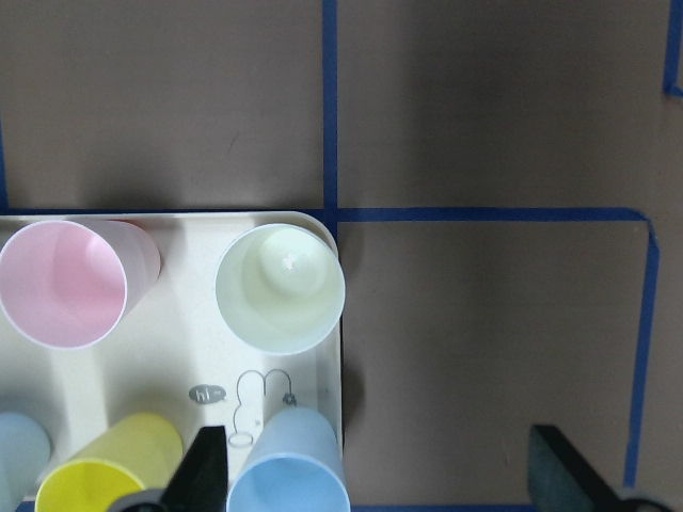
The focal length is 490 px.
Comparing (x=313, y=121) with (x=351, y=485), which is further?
(x=351, y=485)

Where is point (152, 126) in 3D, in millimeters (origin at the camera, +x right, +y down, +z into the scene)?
(-136, -93, 350)

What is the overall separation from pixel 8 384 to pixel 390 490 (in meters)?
0.310

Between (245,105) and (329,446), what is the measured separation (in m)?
0.244

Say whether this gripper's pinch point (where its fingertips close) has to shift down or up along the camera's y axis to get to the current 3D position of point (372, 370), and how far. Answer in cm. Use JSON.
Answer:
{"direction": "down", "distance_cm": 3.0}

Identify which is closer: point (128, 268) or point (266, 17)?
point (128, 268)

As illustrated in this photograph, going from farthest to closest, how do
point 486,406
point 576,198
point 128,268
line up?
point 486,406 > point 576,198 > point 128,268

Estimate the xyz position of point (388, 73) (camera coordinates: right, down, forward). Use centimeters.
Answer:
(3.1, -12.9, 34.5)

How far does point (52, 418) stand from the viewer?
0.385 m

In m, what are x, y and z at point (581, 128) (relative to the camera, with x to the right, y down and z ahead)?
(0.168, -0.092, 0.351)

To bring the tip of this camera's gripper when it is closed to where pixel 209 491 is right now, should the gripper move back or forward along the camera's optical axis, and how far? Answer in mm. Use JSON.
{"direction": "back", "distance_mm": 34}

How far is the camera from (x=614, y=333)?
0.378 meters

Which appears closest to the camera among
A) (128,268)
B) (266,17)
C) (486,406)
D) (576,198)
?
(128,268)

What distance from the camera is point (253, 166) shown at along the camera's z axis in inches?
13.97

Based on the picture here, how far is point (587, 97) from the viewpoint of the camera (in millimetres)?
348

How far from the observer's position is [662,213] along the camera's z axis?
1.188 feet

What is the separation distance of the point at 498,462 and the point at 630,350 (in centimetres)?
13.4

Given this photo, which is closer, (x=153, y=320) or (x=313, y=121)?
(x=313, y=121)

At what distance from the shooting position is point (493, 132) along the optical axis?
13.85 inches

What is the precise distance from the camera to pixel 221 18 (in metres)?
0.338

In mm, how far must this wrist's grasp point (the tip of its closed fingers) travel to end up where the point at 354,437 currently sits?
247

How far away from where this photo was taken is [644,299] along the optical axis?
0.373 meters

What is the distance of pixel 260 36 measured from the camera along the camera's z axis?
13.39 inches

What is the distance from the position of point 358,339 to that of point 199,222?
0.483 feet

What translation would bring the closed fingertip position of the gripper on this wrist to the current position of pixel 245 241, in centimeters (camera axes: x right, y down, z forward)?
(-7.5, -6.8, 15.7)

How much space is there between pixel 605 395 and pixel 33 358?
1.452 feet

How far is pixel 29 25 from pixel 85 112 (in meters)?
0.068
